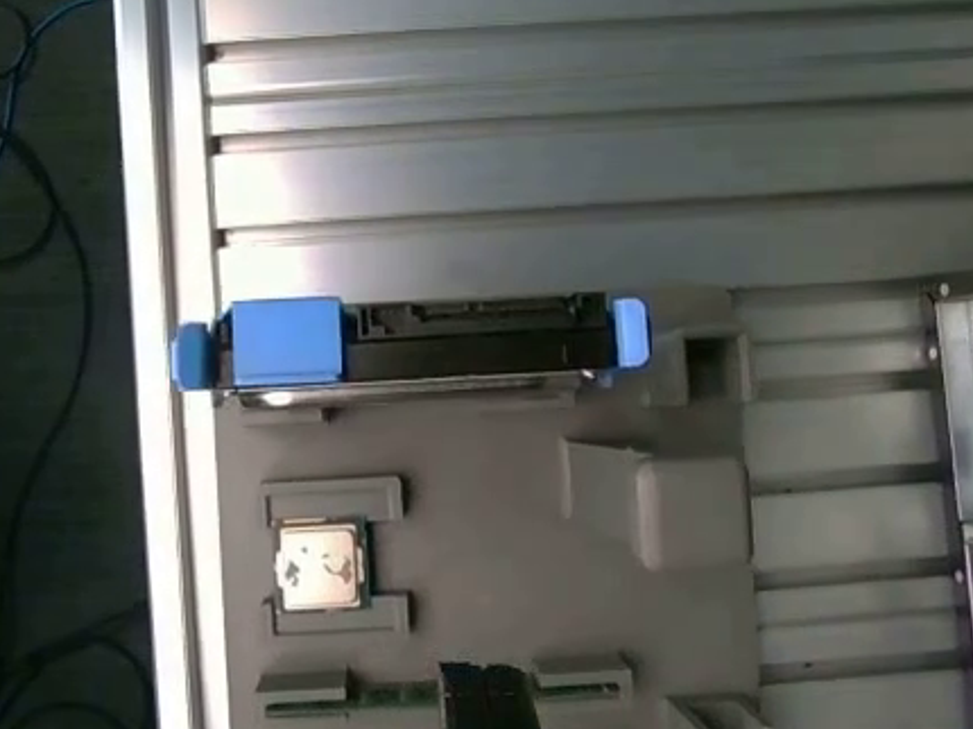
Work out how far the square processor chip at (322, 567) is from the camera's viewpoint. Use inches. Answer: 13.9 in
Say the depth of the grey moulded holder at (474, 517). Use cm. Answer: 36.7 cm
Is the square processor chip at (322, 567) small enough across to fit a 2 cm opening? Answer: no
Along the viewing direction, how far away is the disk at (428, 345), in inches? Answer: 8.7 in
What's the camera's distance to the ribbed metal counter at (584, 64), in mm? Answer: 382 mm
